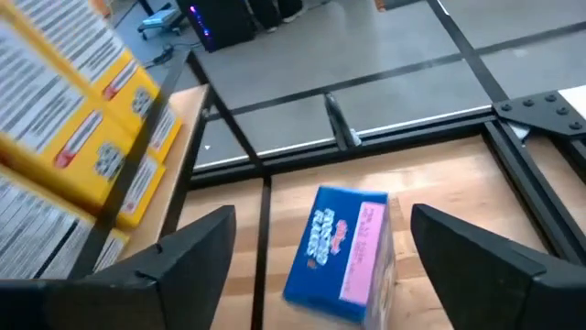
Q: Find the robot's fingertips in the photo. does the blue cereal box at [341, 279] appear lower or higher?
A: lower
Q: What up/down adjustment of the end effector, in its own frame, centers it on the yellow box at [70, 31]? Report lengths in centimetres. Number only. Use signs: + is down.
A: -6.6
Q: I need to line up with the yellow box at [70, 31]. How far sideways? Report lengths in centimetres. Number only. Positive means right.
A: -12.3
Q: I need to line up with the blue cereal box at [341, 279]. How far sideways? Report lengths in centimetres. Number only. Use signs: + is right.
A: +1.0
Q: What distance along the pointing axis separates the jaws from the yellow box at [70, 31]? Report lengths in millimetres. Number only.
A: 61
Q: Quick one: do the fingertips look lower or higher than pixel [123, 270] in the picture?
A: higher
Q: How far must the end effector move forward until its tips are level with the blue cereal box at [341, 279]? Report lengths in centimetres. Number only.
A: 2.3
